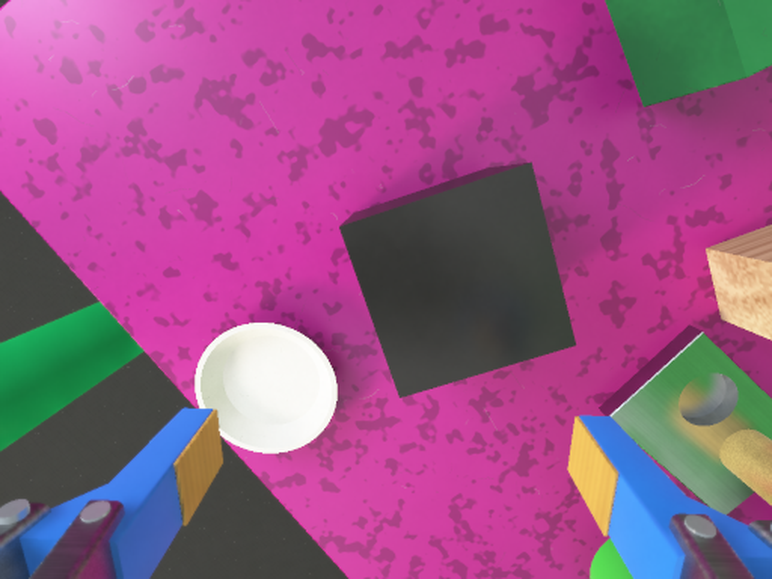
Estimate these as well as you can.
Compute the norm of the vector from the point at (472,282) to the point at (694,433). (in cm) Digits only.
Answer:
16
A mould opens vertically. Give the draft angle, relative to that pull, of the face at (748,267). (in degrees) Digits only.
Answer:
0
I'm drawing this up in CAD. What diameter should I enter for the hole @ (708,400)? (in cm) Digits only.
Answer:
3
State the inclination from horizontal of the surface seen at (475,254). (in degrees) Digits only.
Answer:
0
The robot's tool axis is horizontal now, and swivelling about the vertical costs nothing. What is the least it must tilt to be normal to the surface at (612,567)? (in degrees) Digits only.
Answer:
9
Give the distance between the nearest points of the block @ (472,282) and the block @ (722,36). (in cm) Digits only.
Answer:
7
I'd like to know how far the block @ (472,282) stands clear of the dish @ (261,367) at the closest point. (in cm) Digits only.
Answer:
3
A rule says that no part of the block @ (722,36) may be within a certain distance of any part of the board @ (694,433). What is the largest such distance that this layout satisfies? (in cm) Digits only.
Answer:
11
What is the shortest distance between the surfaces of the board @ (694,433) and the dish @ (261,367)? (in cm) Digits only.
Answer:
13
